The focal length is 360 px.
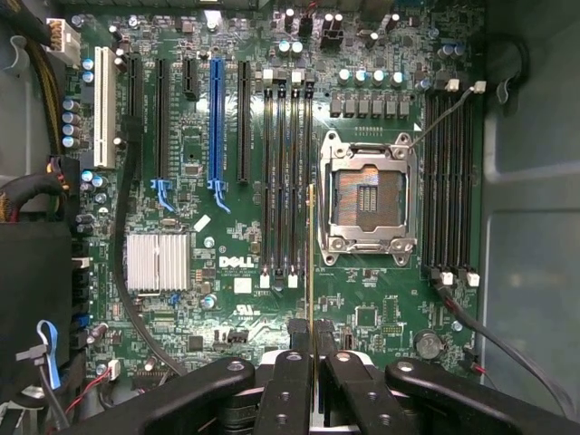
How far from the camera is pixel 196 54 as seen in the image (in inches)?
10.68

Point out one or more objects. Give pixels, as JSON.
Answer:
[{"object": "ram", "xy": [312, 264]}]

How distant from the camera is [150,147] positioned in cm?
27.2

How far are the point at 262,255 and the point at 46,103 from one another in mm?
191

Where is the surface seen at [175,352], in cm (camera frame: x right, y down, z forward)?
(-8.8, 10.2, 27.6)

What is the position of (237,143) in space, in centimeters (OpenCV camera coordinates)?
(-3.9, -6.0, 27.1)

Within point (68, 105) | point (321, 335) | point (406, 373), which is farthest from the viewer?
point (68, 105)

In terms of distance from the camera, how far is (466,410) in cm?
8.5

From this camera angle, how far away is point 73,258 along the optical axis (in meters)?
0.266

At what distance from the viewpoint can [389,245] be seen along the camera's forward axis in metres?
0.275

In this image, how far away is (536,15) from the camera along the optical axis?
0.230m

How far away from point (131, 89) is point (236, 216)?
0.403ft

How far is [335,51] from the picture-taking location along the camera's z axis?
0.901 ft

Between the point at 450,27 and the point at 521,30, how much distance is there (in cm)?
5.3

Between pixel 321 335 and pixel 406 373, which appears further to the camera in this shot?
pixel 321 335

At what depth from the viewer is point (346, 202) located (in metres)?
0.275

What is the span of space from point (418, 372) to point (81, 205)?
26.6cm

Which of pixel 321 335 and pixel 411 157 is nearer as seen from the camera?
pixel 321 335
